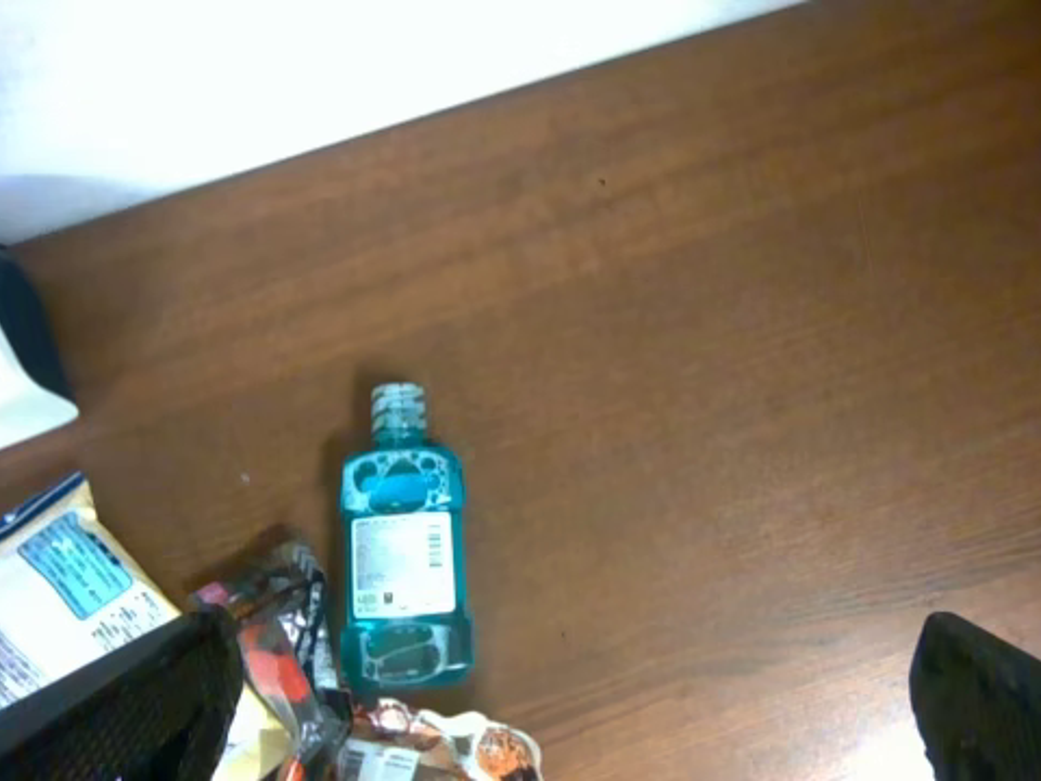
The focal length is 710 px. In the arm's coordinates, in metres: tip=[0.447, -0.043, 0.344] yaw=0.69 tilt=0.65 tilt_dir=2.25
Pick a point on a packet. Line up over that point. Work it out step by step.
Packet: at (42, 593)
Going straight down, the gripper lands at: (567, 568)
Offset right in the image ≈ -0.289 m
Offset up in the image ≈ -0.016 m
Image right, in the arm's axes = (cos(yaw), sin(yaw)) = (cos(0.69), sin(0.69)) = (0.771, 0.637)
Image up, in the arm's axes = (-sin(yaw), cos(yaw)) = (-0.637, 0.771)
Move = offset right × image right + offset up × image up = -0.289 × (0.771, 0.637) + (-0.016) × (-0.637, 0.771) = (-0.213, -0.196) m
Target = tip + move = (0.447, -0.043) + (-0.213, -0.196) = (0.234, -0.239) m
Length of the move = √((-0.213)² + (-0.196)²) = 0.289 m
Lined up before moving (within 0.02 m)? 0.289 ≥ 0.02, so no
